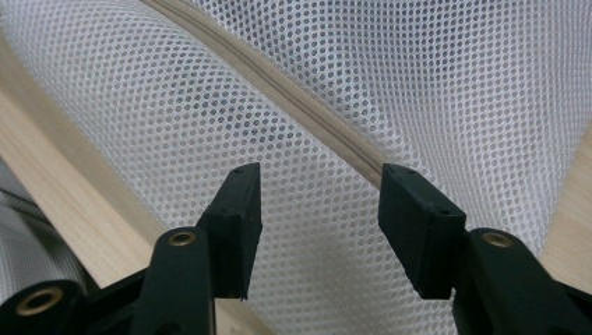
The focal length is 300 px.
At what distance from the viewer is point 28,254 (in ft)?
0.74

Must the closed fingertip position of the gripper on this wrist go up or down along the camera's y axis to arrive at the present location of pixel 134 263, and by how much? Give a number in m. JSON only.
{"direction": "down", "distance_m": 0.041}

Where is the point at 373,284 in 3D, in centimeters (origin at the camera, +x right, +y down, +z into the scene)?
(2.9, 4.2, 11.0)

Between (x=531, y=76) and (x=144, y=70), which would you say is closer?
(x=144, y=70)

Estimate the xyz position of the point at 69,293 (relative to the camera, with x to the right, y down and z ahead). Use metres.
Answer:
(-0.043, 0.024, 0.057)

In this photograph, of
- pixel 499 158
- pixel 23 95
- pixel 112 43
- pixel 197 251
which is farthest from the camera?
pixel 23 95

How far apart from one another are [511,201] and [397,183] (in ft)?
0.40

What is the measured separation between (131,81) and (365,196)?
0.11 metres

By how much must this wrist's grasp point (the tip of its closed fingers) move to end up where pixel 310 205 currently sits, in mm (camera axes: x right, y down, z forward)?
(-3, 6, -2)

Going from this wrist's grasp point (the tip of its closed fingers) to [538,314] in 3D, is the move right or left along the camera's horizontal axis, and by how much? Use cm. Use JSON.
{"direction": "right", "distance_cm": 3.1}

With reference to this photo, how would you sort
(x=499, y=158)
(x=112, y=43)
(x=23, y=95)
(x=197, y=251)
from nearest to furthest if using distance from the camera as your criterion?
(x=197, y=251) < (x=112, y=43) < (x=499, y=158) < (x=23, y=95)

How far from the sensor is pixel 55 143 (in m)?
0.19

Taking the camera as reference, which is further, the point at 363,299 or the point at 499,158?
the point at 499,158

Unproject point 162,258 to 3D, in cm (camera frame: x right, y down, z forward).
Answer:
(-2.7, 1.9, 6.2)

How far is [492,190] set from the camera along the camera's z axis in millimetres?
166

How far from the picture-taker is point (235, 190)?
0.261ft

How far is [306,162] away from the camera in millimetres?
111

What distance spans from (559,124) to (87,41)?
25.7 cm

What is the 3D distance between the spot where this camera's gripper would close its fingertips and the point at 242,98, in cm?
4.7

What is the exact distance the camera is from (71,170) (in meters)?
0.18

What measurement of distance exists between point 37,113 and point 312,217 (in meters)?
0.21

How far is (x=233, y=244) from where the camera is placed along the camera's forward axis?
70 millimetres

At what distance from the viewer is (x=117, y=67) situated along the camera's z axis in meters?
0.13

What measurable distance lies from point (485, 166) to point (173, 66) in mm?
170

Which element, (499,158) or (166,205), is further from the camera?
(499,158)

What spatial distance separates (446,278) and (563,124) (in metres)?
0.17

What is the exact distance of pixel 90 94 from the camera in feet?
0.44
